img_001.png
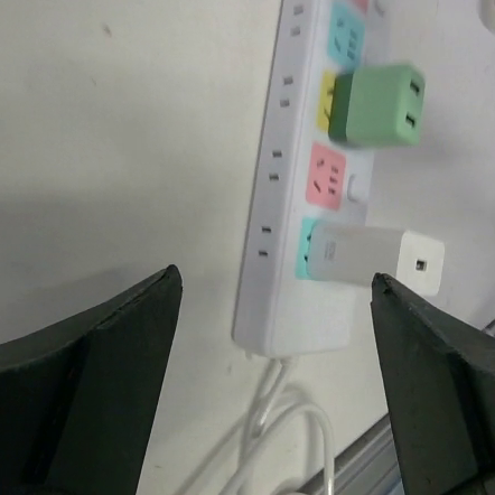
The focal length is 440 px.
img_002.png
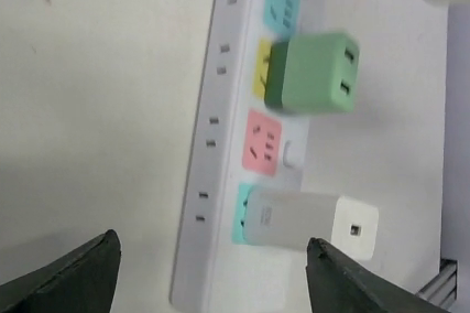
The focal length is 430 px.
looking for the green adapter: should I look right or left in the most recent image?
right

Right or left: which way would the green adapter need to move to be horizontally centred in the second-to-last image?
left

